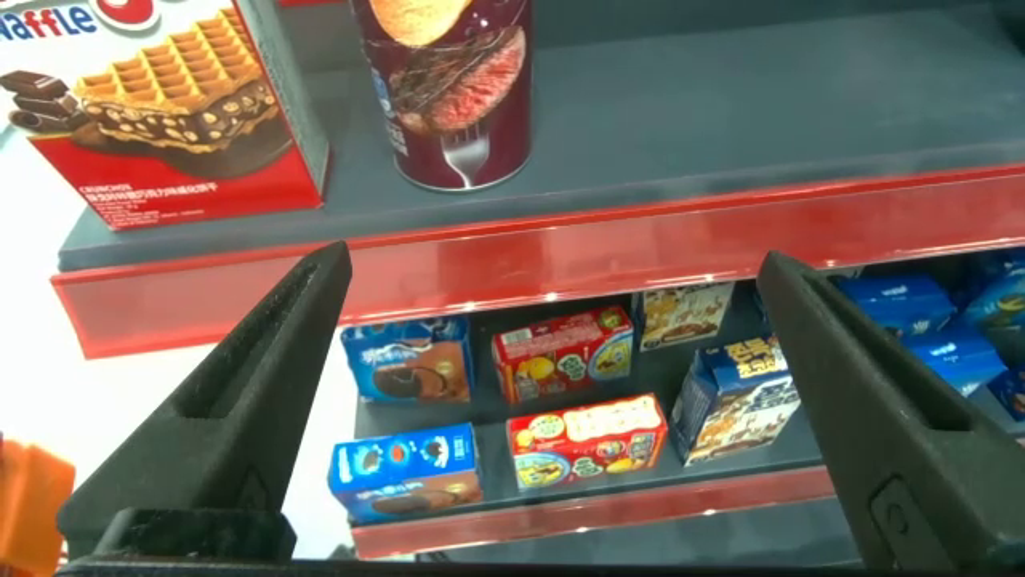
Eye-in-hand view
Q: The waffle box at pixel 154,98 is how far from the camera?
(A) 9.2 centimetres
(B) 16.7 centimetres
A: (B)
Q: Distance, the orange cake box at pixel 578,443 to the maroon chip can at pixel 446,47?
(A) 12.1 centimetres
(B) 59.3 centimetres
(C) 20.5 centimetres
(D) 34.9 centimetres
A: (D)
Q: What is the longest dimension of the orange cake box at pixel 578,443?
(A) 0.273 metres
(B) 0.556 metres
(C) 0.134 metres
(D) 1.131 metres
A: (C)
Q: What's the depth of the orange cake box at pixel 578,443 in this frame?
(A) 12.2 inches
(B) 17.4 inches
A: (B)
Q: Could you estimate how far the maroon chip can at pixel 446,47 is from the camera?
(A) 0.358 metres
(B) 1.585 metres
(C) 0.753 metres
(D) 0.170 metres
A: (D)
